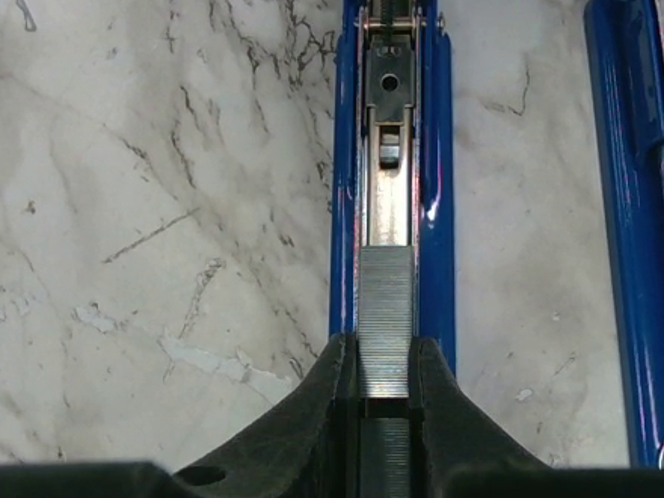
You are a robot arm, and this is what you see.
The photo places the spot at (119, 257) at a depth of 7.8 in.
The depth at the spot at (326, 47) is 7.5 in.
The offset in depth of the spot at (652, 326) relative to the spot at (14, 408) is -1.6 in.
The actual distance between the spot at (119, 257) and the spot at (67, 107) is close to 1.8 in.
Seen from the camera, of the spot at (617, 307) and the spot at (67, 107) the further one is the spot at (67, 107).
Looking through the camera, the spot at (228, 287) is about 7.6 in away.
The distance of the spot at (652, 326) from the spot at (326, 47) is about 4.7 in.
